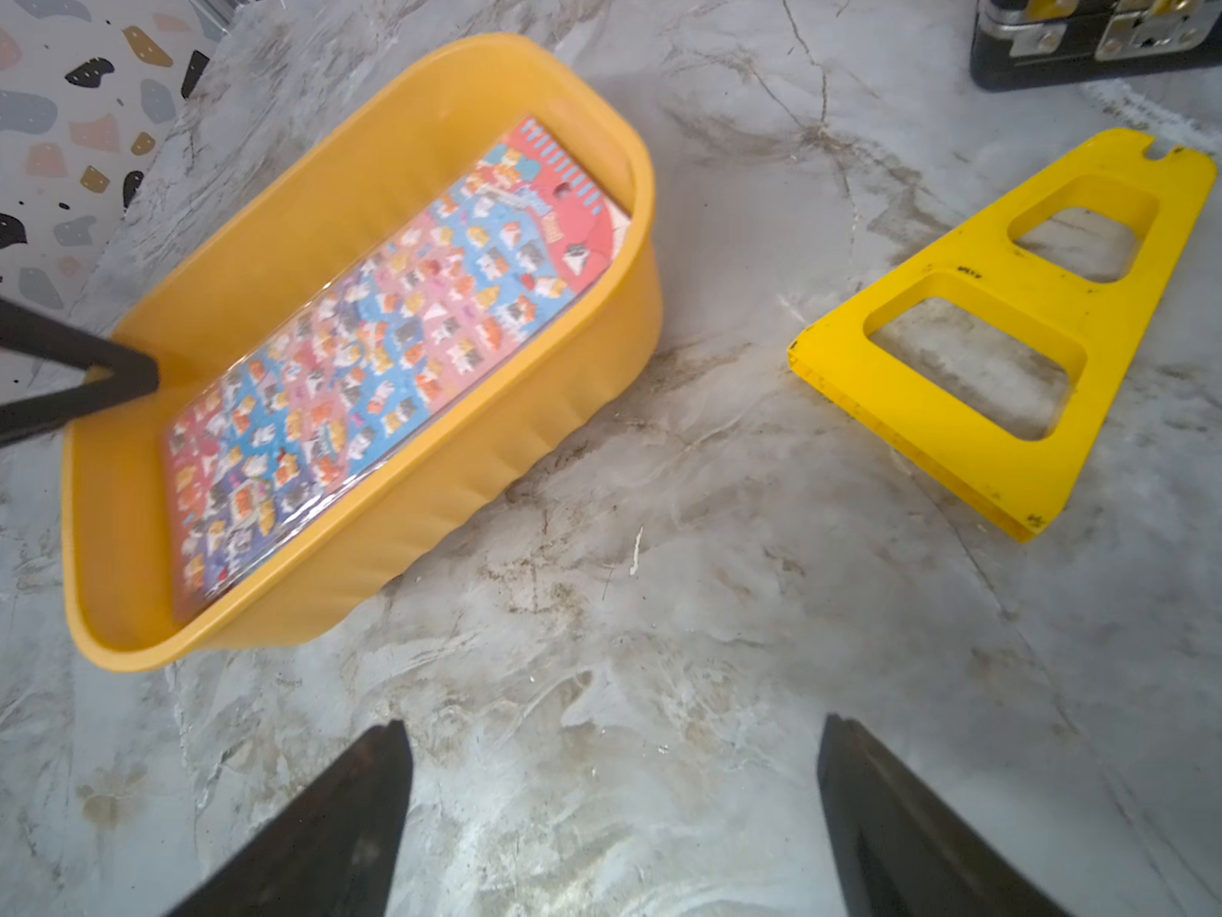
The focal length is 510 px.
length the yellow box at pixel [414, 138] please
Reply in plain English.
About 25.6 centimetres.

In this picture, how far from the camera is the yellow box at pixel [414, 138]? Reply in plain English.
23.8 centimetres or so.

